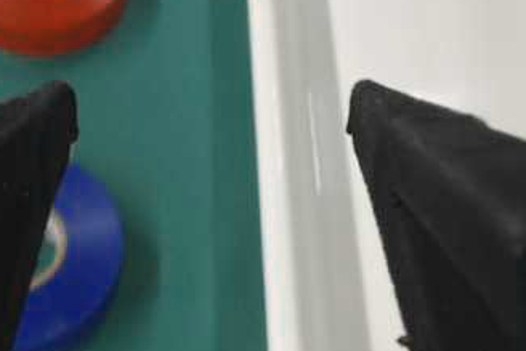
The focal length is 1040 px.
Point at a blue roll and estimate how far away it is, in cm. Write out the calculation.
Position in the image: (71, 290)
Edge pixels: (49, 267), (115, 286)
Span in the image = √((115 − 49)² + (286 − 267)²) = 69 px
Real span ≈ 2.3 cm
Distance = focal length × real span / span in the image = 1040 × 2.3 / 69 = 34.7 cm
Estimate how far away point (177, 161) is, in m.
0.40
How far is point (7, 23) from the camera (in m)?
0.41
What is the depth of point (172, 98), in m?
0.42
